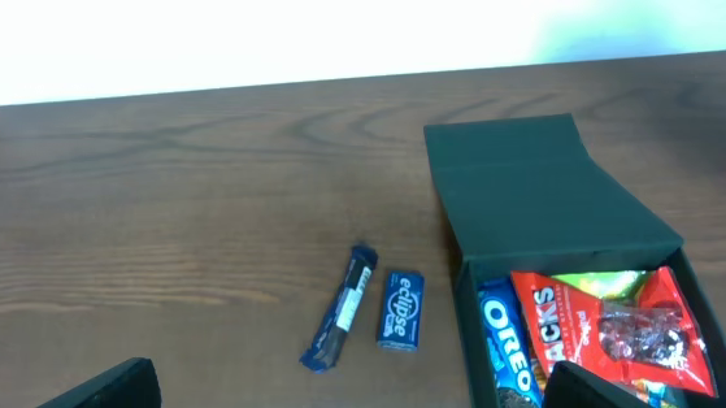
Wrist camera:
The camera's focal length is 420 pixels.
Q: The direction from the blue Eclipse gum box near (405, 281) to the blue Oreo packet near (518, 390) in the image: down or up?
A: down
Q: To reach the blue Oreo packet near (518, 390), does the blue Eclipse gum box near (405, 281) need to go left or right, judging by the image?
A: right
